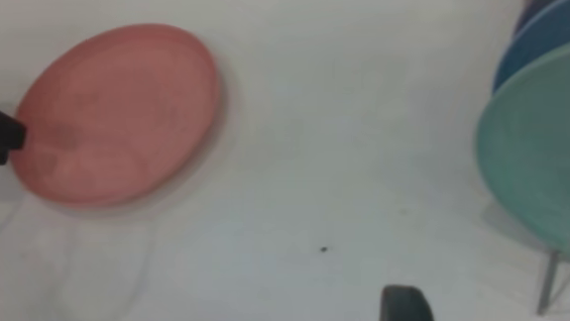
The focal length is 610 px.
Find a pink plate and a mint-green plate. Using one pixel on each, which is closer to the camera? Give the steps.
Pink plate: pixel (120, 111), depth ≈ 59.5 cm
Mint-green plate: pixel (539, 139), depth ≈ 35.4 cm
Comparison: 35.4 < 59.5
Closer to the camera: mint-green plate
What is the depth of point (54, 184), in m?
0.56
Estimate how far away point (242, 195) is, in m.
0.51
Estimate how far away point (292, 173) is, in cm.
50.8
